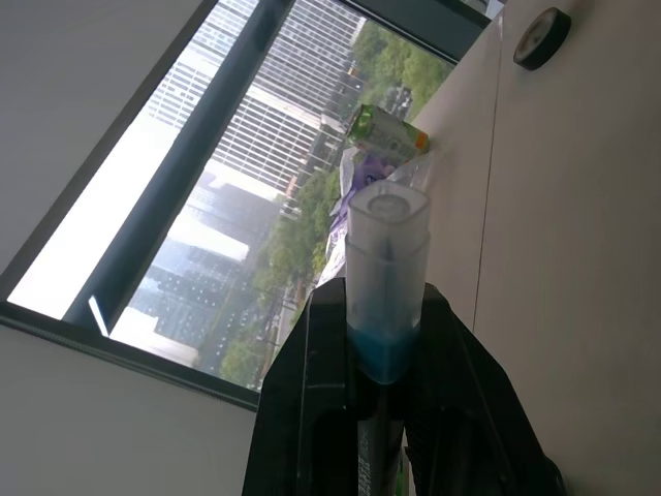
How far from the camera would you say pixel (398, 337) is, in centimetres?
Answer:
Roughly 7 cm from the viewpoint.
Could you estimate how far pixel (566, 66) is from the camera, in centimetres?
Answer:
Pixel (566, 66) sits about 31 cm away.
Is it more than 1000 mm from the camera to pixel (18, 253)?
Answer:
no
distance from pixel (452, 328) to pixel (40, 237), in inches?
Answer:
Estimated: 34 in.
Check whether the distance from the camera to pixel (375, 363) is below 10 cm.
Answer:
yes
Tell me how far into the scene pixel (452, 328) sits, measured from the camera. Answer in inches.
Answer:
Roughly 3 in from the viewpoint.
